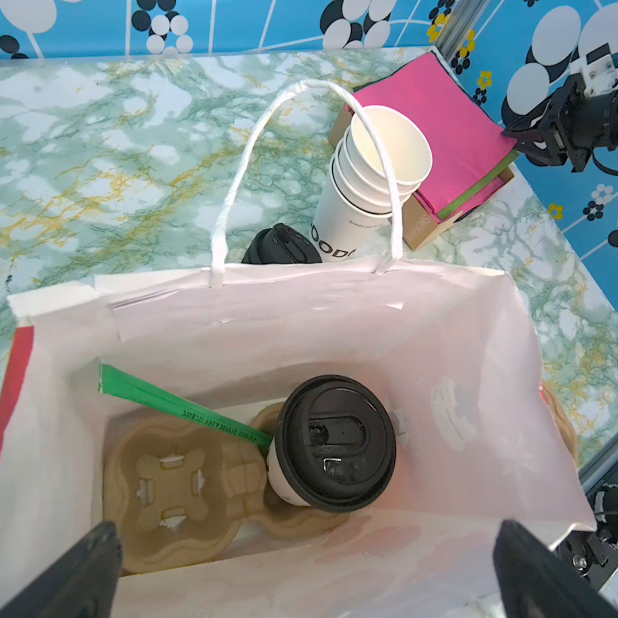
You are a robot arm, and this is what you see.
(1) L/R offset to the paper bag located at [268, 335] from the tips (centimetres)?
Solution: The left-right offset of the paper bag located at [268, 335] with respect to the end effector is 1.8 cm left.
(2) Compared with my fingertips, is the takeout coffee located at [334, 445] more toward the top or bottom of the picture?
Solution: The takeout coffee located at [334, 445] is closer to the top edge than the fingertips.
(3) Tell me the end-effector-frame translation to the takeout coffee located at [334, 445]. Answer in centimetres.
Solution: The hand-frame displacement from the fingertips to the takeout coffee located at [334, 445] is 2.2 cm right, 9.8 cm down and 13.3 cm forward.
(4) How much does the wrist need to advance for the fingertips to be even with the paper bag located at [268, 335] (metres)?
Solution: Along the gripper's pointing direction, the paper bag located at [268, 335] lies ahead of the fingertips by 0.133 m.
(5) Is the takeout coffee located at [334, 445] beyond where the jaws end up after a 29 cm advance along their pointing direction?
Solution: No.
